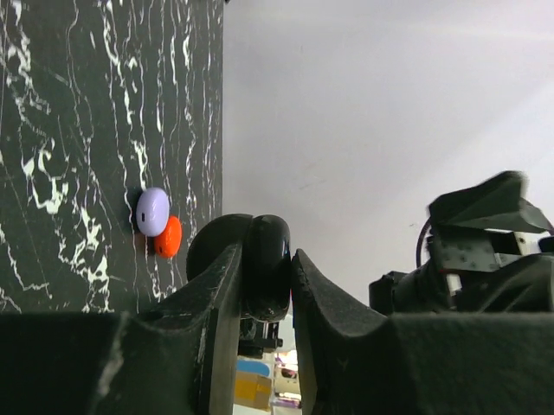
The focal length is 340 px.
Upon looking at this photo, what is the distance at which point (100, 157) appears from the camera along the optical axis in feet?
0.85

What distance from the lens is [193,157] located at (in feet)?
1.69

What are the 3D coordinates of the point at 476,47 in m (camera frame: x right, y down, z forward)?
(0.400, -0.317, 0.652)

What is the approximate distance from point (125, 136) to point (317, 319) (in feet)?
0.91

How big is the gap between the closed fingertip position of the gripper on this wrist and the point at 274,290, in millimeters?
20

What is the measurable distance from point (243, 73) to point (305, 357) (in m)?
0.70

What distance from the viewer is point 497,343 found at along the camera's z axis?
0.106 ft

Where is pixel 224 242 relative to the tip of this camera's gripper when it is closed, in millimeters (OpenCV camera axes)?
(-19, -4, 6)

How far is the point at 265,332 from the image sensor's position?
58.6 centimetres

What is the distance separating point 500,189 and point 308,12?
22.69 inches

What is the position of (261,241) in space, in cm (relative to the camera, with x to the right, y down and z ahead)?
(-0.4, 1.3, 13.8)

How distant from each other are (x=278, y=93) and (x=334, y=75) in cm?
12.1

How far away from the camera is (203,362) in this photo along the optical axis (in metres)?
0.06

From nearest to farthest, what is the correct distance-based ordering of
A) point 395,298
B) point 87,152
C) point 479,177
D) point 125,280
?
point 87,152
point 125,280
point 395,298
point 479,177

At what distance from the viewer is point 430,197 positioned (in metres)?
0.77

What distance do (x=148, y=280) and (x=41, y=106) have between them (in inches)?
9.06

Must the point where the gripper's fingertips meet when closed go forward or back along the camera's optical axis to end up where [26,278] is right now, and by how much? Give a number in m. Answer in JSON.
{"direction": "forward", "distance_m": 0.043}

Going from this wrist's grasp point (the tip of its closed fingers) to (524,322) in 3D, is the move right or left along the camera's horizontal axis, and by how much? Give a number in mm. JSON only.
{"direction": "right", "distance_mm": 27}

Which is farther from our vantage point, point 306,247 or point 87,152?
point 306,247

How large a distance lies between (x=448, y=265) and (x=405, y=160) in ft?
1.73

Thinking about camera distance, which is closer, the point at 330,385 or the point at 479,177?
the point at 330,385

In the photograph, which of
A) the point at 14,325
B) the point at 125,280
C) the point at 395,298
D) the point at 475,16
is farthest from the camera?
the point at 475,16

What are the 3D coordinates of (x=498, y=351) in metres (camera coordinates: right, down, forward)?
(0.022, 0.013, 0.032)

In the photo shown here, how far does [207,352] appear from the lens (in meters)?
0.07

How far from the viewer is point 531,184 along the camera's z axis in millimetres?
738

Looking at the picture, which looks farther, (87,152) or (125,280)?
(125,280)

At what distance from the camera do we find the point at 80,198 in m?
0.24
